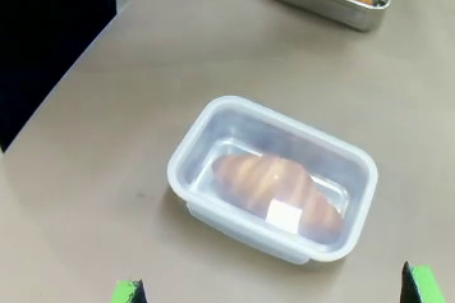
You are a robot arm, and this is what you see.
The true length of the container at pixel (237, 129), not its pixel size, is 197 mm.
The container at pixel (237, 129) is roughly 136 mm across.
